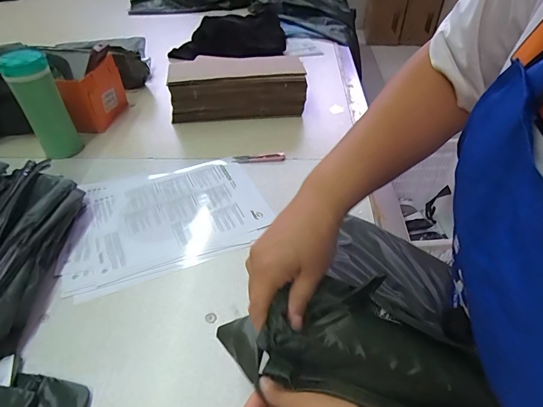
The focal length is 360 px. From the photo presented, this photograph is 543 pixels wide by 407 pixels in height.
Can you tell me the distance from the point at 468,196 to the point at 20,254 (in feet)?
1.71

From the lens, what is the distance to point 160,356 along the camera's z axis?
16.90 inches

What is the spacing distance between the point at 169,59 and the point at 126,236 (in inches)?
30.19

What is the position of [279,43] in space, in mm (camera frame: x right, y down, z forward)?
(25, -499, 1181)

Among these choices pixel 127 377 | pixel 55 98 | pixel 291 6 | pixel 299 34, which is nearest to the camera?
pixel 127 377

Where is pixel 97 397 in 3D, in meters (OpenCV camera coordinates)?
(-0.194, 0.216, 0.395)

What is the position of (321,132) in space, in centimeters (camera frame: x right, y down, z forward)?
(11.8, -16.3, 85.9)

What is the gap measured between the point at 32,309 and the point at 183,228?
0.743 feet

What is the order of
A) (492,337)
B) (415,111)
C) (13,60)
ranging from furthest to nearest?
(13,60) > (415,111) > (492,337)

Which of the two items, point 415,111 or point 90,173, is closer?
point 415,111

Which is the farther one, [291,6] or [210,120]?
[291,6]

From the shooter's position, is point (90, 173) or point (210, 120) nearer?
point (90, 173)

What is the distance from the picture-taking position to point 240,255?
21.46 inches

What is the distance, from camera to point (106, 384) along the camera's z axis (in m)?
0.41

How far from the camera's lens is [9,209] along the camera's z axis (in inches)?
20.58

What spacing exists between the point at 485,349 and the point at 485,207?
80mm

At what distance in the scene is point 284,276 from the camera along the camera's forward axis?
0.31 meters

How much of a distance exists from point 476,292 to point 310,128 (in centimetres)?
70.0

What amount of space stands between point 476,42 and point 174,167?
0.55 meters

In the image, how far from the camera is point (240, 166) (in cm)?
71.4

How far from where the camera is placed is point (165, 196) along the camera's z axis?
645 millimetres

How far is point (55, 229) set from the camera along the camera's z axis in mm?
538

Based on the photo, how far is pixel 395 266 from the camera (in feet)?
1.39
